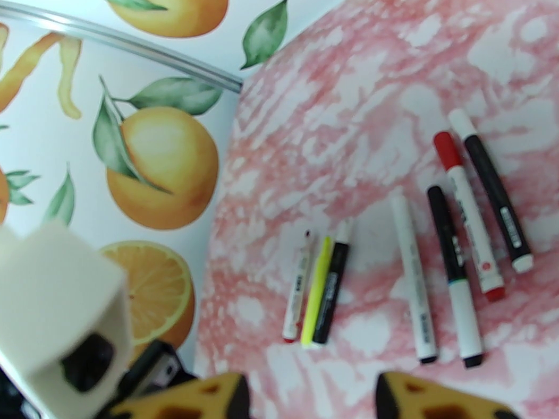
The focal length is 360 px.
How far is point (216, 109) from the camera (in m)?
0.804
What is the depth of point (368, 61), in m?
0.404
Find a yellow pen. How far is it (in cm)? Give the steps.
Position in the image: (318, 290)
Opposite edges: (303, 346), (328, 236)
Span in pixels = √((328 − 303)² + (346 − 236)²) = 113 px
Physical span ≈ 12.0 cm
Distance from the camera = focal length × physical span ÷ span in pixels = 360 × 12.0 ÷ 113 = 38.2 cm
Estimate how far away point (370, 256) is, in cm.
33.1
